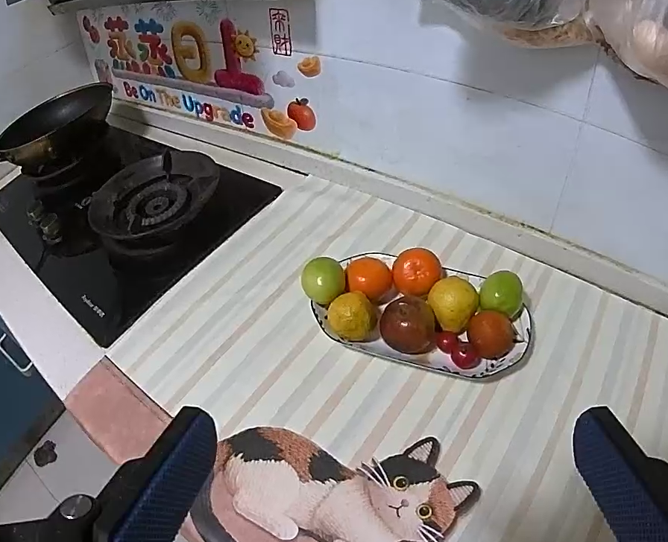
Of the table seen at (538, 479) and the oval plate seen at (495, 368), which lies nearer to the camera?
the table
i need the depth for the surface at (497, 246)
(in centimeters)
65.3 cm
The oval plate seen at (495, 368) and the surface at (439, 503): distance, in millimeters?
168 mm
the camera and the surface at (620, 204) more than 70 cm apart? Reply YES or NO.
NO
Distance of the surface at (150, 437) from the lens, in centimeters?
48.4 cm
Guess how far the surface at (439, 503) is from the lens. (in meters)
0.409 m
